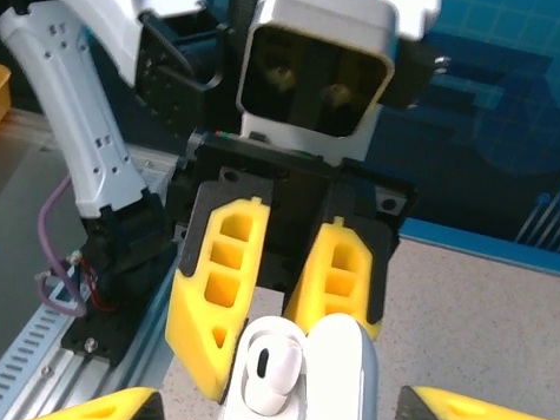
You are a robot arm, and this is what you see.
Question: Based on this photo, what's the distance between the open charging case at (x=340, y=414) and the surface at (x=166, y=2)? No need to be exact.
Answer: 30cm

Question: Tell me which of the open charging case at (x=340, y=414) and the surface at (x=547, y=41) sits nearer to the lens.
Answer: The open charging case at (x=340, y=414)

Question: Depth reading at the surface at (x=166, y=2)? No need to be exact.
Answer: 32cm

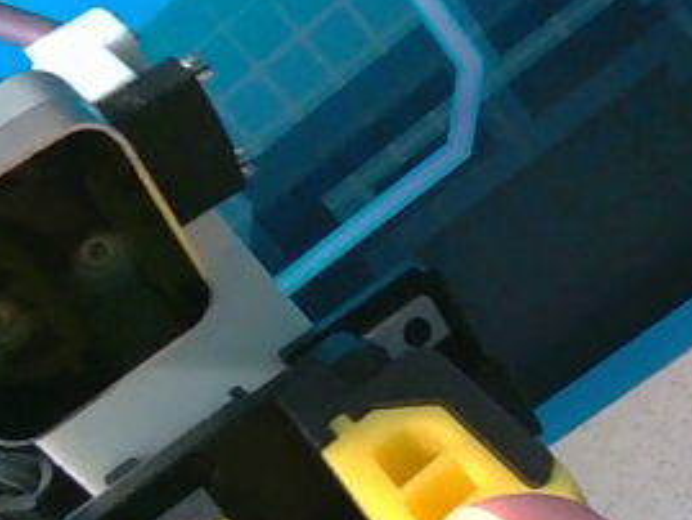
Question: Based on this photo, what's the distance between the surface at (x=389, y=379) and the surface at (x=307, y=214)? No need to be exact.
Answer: 60cm

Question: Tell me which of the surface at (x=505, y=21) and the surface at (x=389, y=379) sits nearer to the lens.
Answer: The surface at (x=389, y=379)

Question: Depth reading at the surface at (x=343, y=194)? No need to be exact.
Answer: 76cm

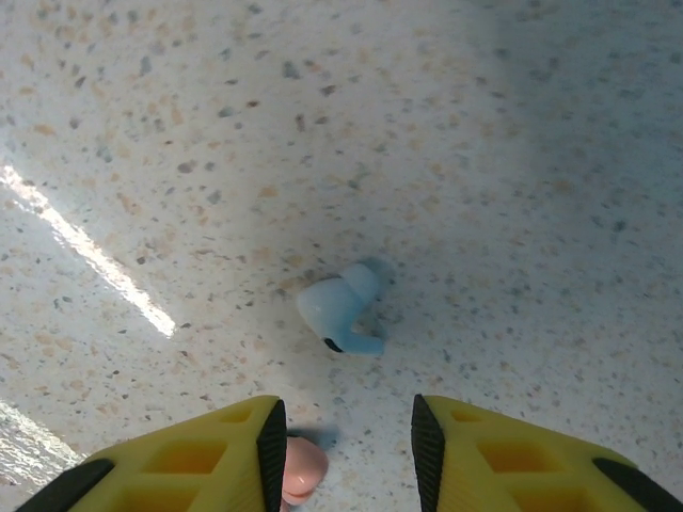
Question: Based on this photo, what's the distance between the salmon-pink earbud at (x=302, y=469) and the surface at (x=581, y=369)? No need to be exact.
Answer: 10cm

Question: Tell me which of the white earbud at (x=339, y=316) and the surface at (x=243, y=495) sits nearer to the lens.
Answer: The surface at (x=243, y=495)

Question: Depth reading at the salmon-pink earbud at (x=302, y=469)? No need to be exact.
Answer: 13cm

